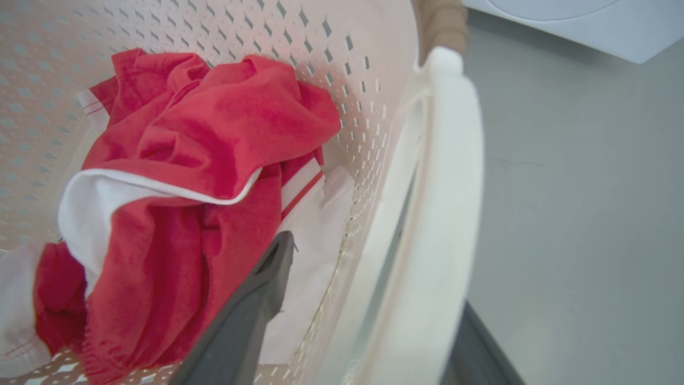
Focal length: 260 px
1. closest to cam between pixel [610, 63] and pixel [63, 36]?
pixel [63, 36]
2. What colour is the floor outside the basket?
The floor is grey.
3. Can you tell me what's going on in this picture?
A robot's gripper is reaching over the rim of a laundry basket that has some crumpled clothing inside.
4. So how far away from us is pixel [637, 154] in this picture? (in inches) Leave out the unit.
7.7
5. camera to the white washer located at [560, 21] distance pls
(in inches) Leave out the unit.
6.6
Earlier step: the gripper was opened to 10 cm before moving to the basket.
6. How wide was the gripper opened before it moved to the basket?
10 cm
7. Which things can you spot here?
Basket, crumpled fabric, gripper fingers, floor, part of an appliance
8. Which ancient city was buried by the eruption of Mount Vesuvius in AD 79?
Pompeii
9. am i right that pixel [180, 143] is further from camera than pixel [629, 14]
No.
